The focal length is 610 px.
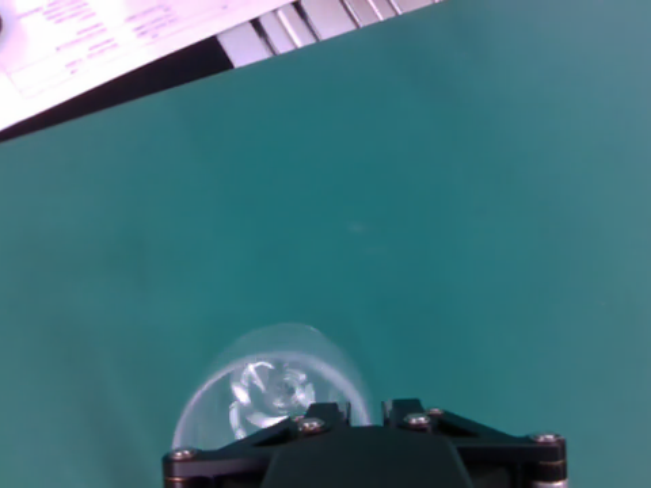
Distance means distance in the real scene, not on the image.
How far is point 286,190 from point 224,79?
0.100 meters

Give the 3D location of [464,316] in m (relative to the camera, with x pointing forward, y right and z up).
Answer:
(0.441, 0.102, -0.053)

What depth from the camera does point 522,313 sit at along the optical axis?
450 millimetres

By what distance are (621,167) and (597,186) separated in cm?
3.4

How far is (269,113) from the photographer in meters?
0.469

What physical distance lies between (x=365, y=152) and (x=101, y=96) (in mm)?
194

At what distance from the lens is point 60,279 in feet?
1.315

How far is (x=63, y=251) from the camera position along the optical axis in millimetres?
407

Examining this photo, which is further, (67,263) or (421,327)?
(421,327)

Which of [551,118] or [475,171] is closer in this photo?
[475,171]

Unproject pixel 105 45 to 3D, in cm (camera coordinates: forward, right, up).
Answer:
(46.5, -16.0, 14.5)

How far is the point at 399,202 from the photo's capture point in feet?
1.520

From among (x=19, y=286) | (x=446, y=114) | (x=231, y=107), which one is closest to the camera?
(x=19, y=286)

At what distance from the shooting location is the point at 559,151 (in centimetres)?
50.7

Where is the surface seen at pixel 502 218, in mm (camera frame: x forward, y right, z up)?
(475, 139, 20)

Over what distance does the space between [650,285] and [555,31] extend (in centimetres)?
24.5

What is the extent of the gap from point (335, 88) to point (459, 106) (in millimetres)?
104

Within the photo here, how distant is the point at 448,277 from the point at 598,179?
0.558ft

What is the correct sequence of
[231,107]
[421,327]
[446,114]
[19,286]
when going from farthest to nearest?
[446,114] → [231,107] → [421,327] → [19,286]

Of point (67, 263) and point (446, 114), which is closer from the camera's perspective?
point (67, 263)

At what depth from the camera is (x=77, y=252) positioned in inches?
16.08

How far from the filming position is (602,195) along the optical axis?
50.0 cm

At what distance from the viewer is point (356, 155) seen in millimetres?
471
